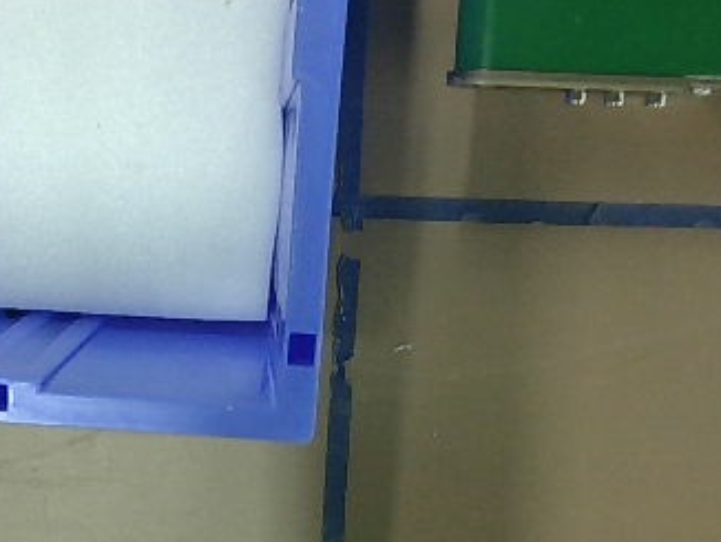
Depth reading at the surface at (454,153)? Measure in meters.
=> 0.452 meters.
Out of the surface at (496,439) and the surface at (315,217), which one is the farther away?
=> The surface at (496,439).
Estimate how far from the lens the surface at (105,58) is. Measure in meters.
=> 0.402 meters.
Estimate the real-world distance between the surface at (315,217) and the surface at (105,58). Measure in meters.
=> 0.139 meters.
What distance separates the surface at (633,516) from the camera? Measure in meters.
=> 0.475 meters.
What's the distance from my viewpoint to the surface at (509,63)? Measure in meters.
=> 0.380 meters.
